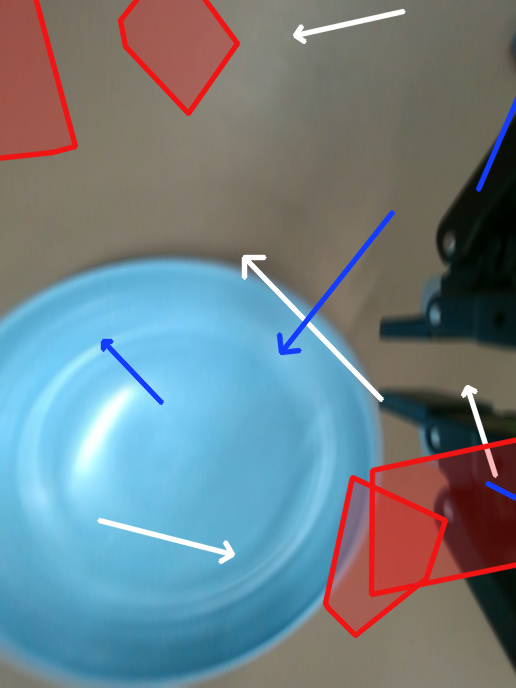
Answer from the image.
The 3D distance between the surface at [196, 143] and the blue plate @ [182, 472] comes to sixteen centimetres.
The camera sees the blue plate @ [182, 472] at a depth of twenty-one centimetres.
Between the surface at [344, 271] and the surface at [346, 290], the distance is one centimetre.
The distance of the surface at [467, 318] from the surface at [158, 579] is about nineteen centimetres.
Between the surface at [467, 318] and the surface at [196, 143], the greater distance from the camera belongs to the surface at [196, 143].
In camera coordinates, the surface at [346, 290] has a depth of twenty-two centimetres.
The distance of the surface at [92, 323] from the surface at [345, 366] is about twelve centimetres.
